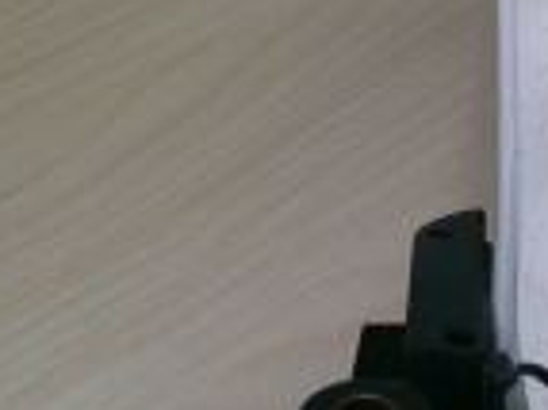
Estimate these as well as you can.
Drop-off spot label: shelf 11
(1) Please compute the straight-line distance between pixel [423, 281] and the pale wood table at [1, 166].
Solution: 9.0 inches
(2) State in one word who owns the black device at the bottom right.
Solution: Unknown
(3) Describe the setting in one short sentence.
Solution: A camera looks down on a mostly bare, light-coloured tabletop near its edge.
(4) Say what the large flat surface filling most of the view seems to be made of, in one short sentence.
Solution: It seems to be made of wood or a wood-look laminate.
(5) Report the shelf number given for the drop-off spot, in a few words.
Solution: Shelf 11
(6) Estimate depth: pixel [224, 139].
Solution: 11.4 inches
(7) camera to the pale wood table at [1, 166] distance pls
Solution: 11.6 inches
